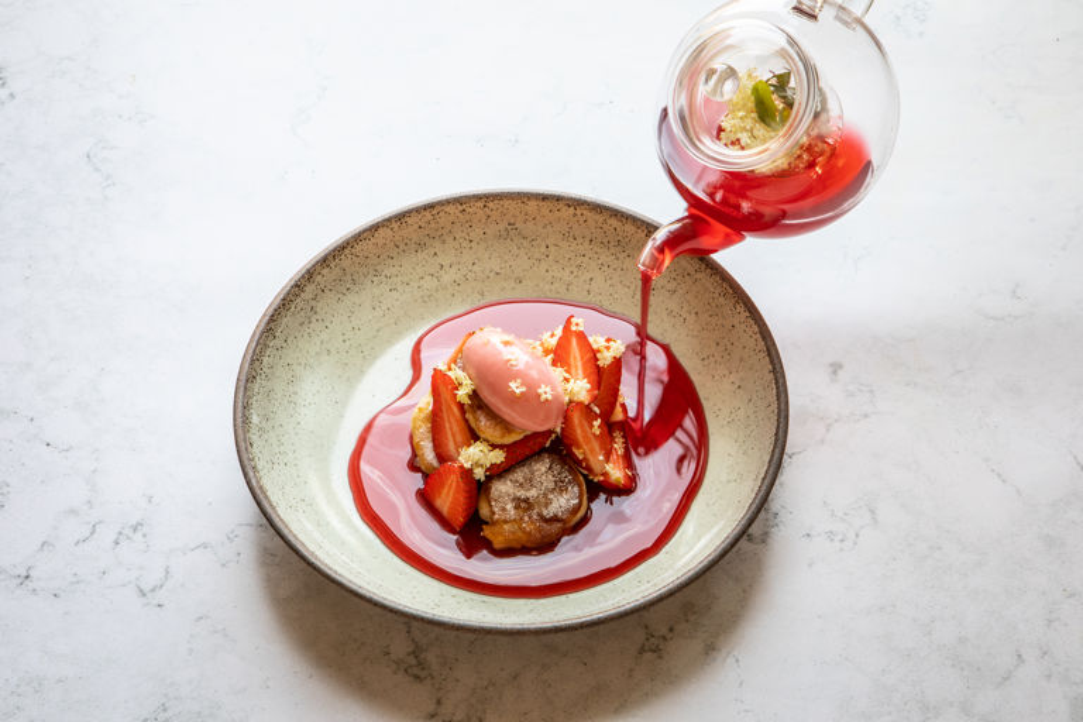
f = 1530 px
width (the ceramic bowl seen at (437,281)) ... 9 inches
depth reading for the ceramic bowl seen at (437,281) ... 27 inches
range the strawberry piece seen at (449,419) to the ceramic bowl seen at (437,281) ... 4 inches
